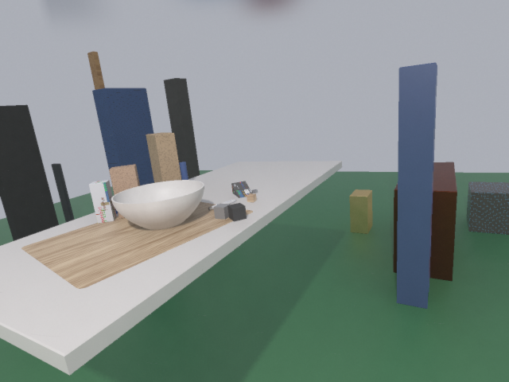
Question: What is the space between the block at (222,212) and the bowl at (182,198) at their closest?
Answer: approx. 1.3 in

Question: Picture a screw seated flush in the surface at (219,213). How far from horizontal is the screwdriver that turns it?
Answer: approx. 0 degrees

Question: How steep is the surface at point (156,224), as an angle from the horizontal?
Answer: approx. 43 degrees

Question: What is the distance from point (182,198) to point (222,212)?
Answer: approx. 4.4 in

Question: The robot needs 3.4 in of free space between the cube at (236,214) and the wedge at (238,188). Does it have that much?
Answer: yes

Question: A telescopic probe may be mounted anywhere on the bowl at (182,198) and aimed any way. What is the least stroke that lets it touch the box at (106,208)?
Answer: approx. 1.8 in

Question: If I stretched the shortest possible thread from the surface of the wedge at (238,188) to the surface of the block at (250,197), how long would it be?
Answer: approx. 1.7 in

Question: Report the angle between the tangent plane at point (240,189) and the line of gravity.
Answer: approx. 65 degrees

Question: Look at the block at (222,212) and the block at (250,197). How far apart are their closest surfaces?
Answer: approx. 4.3 in

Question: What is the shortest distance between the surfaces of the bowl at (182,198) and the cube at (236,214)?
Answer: approx. 2.5 in

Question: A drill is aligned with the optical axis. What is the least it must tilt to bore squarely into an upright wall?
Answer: approx. 14 degrees

